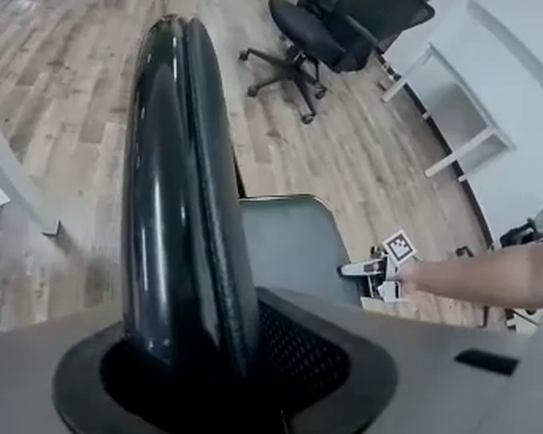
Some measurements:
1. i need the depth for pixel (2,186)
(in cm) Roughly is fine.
Roughly 29 cm
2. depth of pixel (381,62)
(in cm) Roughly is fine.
Roughly 298 cm
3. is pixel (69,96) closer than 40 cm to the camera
No
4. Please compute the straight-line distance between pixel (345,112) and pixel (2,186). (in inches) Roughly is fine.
Roughly 79 in
